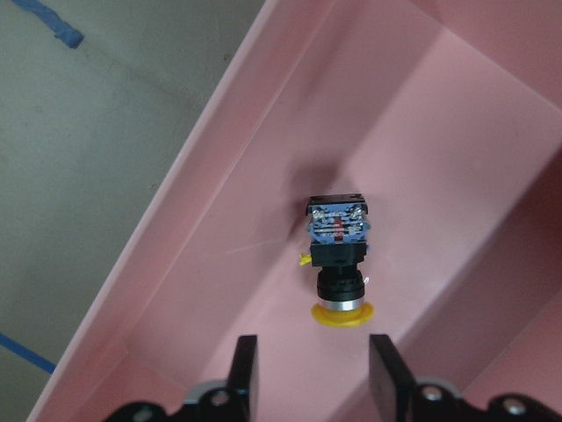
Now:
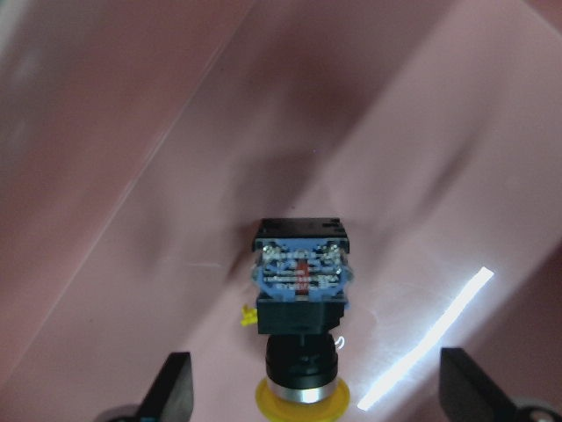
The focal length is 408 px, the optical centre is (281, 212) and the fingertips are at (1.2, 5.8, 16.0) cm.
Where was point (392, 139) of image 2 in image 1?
[393, 140]
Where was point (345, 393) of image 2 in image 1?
[370, 307]
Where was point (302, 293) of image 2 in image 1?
[339, 238]
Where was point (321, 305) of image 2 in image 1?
[351, 246]
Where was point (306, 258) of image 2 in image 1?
[340, 216]
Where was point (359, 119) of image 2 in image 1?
[371, 128]
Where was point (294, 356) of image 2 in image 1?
[335, 280]
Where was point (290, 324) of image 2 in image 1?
[332, 259]
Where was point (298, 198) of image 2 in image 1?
[333, 182]
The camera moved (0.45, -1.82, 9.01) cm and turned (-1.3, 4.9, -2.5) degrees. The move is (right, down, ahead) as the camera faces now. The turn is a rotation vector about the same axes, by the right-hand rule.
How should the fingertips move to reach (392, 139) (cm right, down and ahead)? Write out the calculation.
Match in image 1: (393, 140)
Lens distortion: small
Without the rotation = (393, 140) rotated by (1.3, -4.9, 2.5) degrees = (360, 136)
Parallax in x = 360 - 392 = -32 px
Pixels from centre = 360 - 281 = 79 px
Depth = (focal length × move right - pixels from centre × move ahead) / parallax = (408 × 0.45 - 79 × 9.01) / (-32) = (183.6 - 711.79) / (-32) = -528.19 / (-32) = 16.5 cm
Right of the camera = (x - centre x) × depth / focal length = (392 - 281) × 16.5 / 408 = 4.5 cm
Down from the camera = (y - centre y) × depth / focal length = (139 - 212) × 16.5 / 408 = -3.0 cm
From the fingertips = (right, down, depth) - fingertips = (4.5, -3.0, 16.5) - (1.2, 5.8, 16.0) = (3.3, -8.8, 0.5) cm
Would closing now pinch that exact spot? no
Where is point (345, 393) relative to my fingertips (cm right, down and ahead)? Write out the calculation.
Match in image 1: (370, 307)
Lens distortion: small
Without the rotation = (370, 307) rotated by (1.3, -4.9, 2.5) degrees = (330, 299)
Parallax in y = 299 - 393 = -94 px
Pixels from centre = 299 - 212 = 87 px
Depth = (focal length × move down - pixels from centre × move ahead) / parallax = (408 × (-1.82) - 87 × 9.01) / (-94) = (-742.56 - 783.87) / (-94) = -1526.43 / (-94) = 16.2 cm
Right of the camera = (x - centre x) × depth / focal length = (345 - 281) × 16.2 / 408 = 2.5 cm
Down from the camera = (y - centre y) × depth / focal length = (393 - 212) × 16.2 / 408 = 7.2 cm
From the fingertips = (right, down, depth) - fingertips = (2.5, 7.2, 16.2) - (1.2, 5.8, 16.0) = (1.3, 1.4, 0.2) cm
Would closing now pinch that exact spot? maybe
